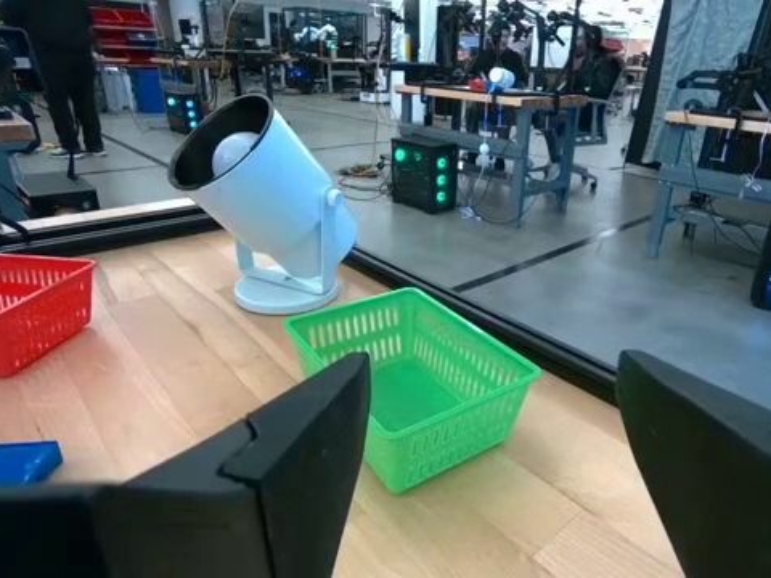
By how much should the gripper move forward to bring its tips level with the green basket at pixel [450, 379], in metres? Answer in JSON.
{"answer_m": 0.246}
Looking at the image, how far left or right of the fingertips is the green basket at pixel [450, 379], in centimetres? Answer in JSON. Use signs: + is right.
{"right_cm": -1.1}
